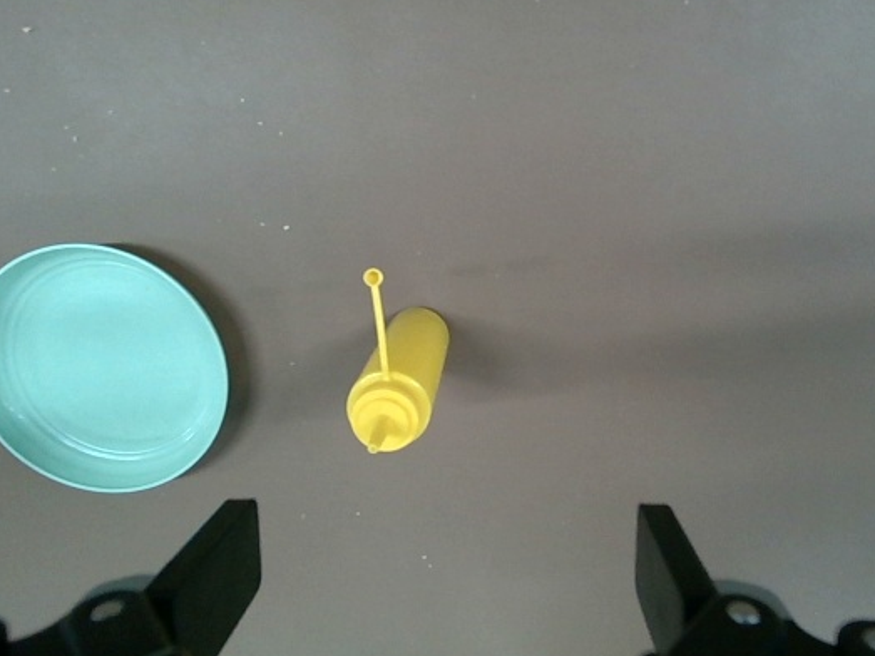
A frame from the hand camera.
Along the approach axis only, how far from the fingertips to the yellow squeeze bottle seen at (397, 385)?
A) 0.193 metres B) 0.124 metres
A
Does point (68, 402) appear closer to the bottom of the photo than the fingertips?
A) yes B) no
B
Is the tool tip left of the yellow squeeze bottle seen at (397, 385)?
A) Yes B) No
B
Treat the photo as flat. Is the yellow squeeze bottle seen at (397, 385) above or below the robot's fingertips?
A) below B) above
B
